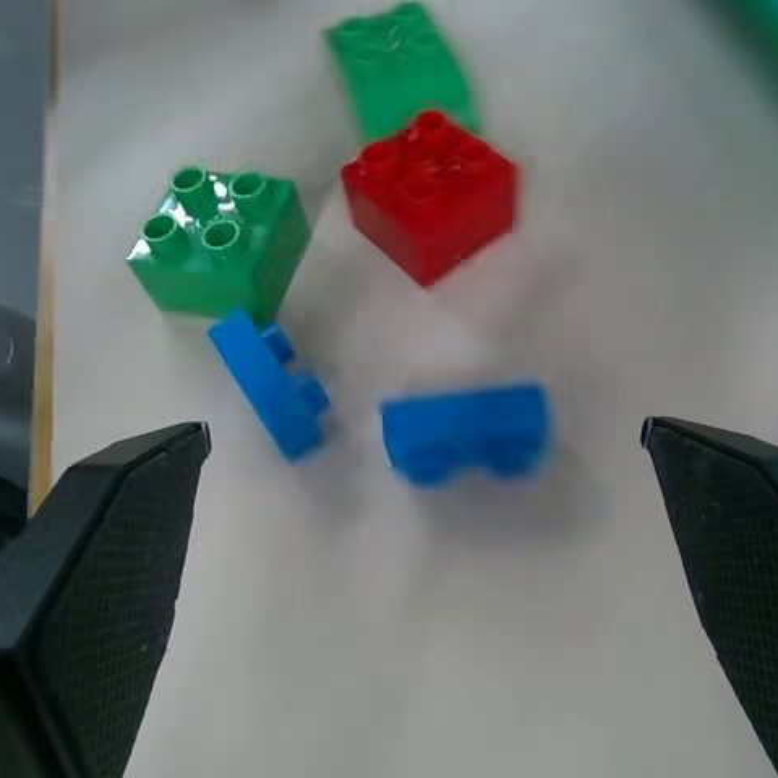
**Question:** Which way across the photo must the red block at (431,193) be dragged so that it reaches the green block at (222,243)? Answer right or left.
**Answer:** left

**Question:** Is the green block at (222,243) more than 3 cm wide from edge to edge?
**Answer:** yes

**Question:** Is the red block at (431,193) wider than 2 cm across?
**Answer:** yes

